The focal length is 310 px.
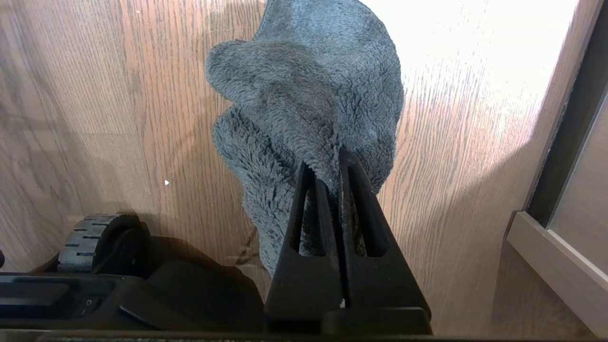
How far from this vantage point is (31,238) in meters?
0.58

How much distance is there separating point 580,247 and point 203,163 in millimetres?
558

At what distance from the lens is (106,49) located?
433 millimetres

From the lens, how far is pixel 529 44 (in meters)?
0.42

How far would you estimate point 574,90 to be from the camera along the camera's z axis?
42.9 centimetres

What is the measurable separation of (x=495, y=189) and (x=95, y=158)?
66.1cm

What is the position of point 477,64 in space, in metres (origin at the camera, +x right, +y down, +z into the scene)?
(0.245, -0.158, 0.431)

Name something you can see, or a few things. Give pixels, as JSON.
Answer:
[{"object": "fuzzy grey-teal cloth", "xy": [304, 95]}]

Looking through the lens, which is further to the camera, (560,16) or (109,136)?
(109,136)

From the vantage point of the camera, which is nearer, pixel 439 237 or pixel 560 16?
pixel 560 16

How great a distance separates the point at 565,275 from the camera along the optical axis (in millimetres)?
423

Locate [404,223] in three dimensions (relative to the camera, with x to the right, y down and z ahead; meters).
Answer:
(0.175, 0.084, 0.541)

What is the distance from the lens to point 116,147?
494 mm

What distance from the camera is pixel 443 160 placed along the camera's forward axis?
0.49 metres

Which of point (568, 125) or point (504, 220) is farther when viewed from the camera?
point (504, 220)

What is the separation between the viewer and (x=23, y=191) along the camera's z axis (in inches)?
21.01

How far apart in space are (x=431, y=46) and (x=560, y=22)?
168 mm

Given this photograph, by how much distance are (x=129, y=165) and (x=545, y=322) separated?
2.734 ft
